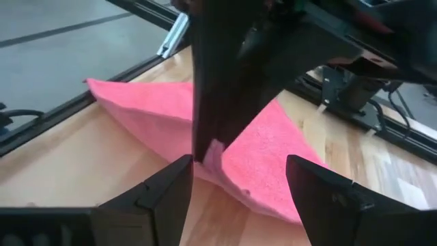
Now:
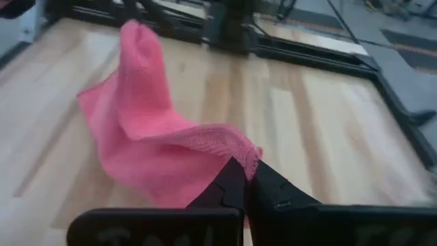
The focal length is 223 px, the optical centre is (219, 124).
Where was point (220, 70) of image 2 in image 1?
[338, 138]
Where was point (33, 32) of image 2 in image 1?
[169, 48]
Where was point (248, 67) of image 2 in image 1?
[367, 143]
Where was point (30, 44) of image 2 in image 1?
[164, 59]
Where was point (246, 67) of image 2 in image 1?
[365, 144]
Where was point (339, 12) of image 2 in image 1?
[407, 104]
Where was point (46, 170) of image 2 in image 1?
hidden
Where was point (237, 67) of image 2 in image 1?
[356, 140]
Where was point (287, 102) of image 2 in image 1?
[420, 201]
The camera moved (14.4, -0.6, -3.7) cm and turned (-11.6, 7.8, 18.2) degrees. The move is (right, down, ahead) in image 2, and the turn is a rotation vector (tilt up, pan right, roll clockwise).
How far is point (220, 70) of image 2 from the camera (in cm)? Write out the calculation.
Same point in image 1: (338, 138)
Lens distortion: small
With the camera's turn undone = (338, 138) rotated by (11.6, -7.8, -18.2) degrees = (296, 62)
Parallax in x = 296 − 220 = 76 px
Pixels from centre = 296 − 219 = 77 px
Depth = (focal length × move right − pixels from centre × move ahead) ÷ parallax = (223 × 14.4 − 77 × (-3.7)) ÷ 76 = (3211.2 − (-284.9)) ÷ 76 = 3496.1 ÷ 76 = 46.0 cm
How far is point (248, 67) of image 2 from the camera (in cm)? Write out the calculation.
Same point in image 1: (367, 143)
Lens distortion: small
With the camera's turn undone = (367, 143) rotated by (11.6, -7.8, -18.2) degrees = (322, 58)
Parallax in x = 322 − 248 = 74 px
Pixels from centre = 322 − 219 = 103 px
Depth = (focal length × move right − pixels from centre × move ahead) ÷ parallax = (223 × 14.4 − 103 × (-3.7)) ÷ 74 = (3211.2 − (-381.1)) ÷ 74 = 3592.3 ÷ 74 = 48.5 cm
